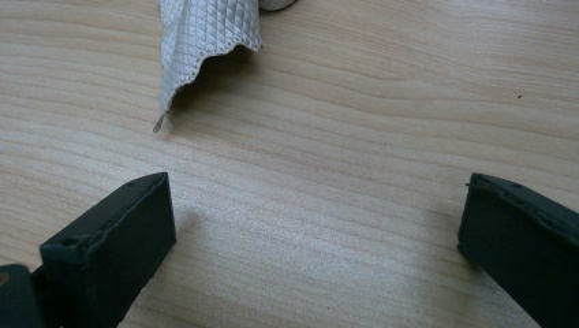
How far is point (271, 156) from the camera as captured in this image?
0.357 ft

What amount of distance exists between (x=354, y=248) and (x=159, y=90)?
99 mm

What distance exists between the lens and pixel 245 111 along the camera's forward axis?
11.8cm

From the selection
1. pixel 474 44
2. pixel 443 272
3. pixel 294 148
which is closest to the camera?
pixel 443 272

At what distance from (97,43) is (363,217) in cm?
14.1

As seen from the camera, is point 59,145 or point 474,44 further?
point 474,44

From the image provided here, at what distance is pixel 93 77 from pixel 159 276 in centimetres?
9.2

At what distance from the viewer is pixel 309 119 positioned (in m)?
0.116

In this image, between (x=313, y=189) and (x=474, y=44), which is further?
(x=474, y=44)

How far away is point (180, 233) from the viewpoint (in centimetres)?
9.7

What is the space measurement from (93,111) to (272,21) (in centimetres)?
8.8

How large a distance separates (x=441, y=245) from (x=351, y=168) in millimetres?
38

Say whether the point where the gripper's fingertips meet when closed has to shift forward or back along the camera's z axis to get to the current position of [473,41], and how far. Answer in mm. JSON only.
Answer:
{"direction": "forward", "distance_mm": 23}

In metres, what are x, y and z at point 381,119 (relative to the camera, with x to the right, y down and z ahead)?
(0.036, -0.017, 0.116)

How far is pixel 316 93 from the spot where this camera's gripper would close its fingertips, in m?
0.037

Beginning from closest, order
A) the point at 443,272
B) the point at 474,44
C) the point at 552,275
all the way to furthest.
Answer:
the point at 552,275, the point at 443,272, the point at 474,44

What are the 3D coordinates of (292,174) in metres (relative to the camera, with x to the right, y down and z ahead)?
(0.001, 0.004, 0.106)

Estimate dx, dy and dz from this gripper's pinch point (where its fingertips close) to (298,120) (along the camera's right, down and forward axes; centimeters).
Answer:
(-0.5, -2.3, 0.4)

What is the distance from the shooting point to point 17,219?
9.9 centimetres

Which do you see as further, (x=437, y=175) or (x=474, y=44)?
(x=474, y=44)

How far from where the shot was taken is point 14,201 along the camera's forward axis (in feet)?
0.334

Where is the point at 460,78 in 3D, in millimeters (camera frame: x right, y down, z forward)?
(73, -36, 125)

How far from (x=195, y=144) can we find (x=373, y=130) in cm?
6.8

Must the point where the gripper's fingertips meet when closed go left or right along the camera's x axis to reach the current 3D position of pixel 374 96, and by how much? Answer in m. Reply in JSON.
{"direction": "right", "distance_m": 0.026}

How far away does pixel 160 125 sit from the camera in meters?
0.110

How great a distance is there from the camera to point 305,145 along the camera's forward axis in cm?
11.1

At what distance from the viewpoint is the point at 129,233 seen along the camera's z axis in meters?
0.063
